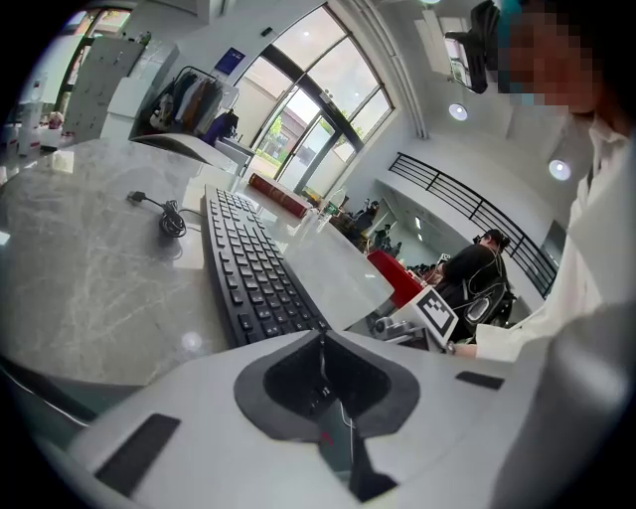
greater camera distance (the spot at pixel x=348, y=167, the spot at pixel x=363, y=283)	The spot at pixel x=348, y=167.
line length the spot at pixel x=224, y=295 to the spot at pixel x=282, y=204	51.0 centimeters.
lens-to-spot at pixel x=310, y=294 distance	25.3 centimeters.
more distant: the spot at pixel x=282, y=204 or the spot at pixel x=403, y=199	The spot at pixel x=403, y=199.
